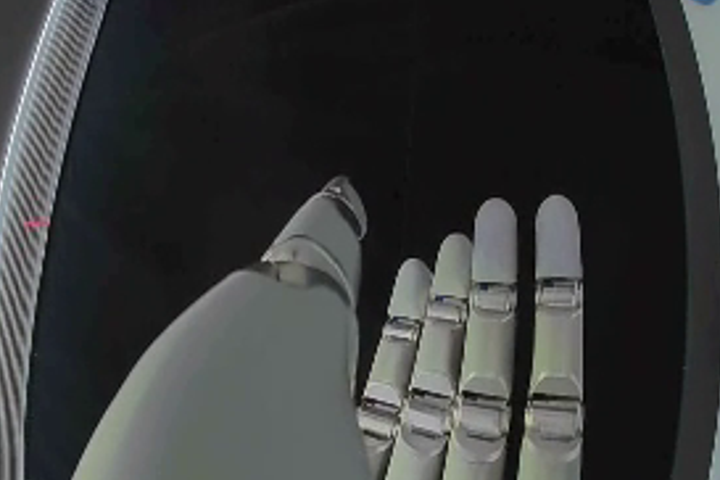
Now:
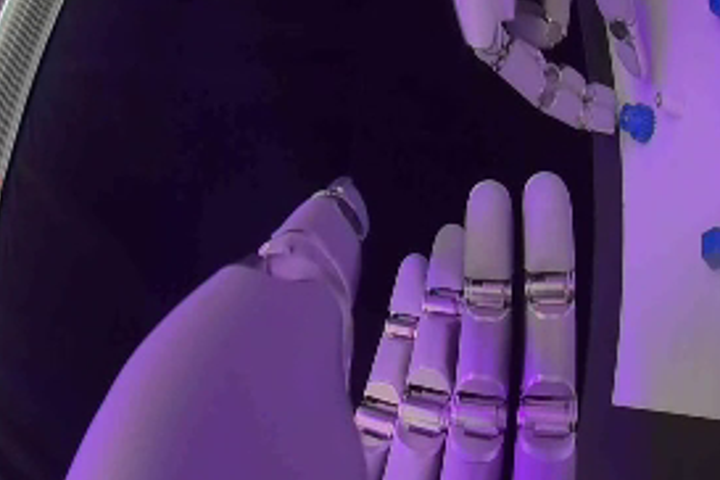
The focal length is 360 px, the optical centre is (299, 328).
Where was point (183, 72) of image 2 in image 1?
[225, 102]
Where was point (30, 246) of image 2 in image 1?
[80, 287]
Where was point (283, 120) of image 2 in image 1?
[334, 148]
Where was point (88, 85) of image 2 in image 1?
[128, 121]
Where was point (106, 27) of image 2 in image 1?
[142, 60]
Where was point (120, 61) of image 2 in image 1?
[158, 95]
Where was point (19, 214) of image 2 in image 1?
[67, 255]
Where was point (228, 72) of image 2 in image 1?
[272, 100]
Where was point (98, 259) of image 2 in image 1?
[150, 301]
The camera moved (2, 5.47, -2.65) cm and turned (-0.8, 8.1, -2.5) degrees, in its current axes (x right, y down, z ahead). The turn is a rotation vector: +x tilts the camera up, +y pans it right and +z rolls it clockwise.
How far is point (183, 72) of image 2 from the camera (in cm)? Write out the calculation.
Same point in image 1: (225, 102)
Lens distortion: too large to triangulate
Depth ≈ 80.7 cm
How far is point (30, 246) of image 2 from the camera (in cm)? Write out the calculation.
Same point in image 1: (80, 287)
Lens distortion: too large to triangulate
Depth ≈ 93.8 cm
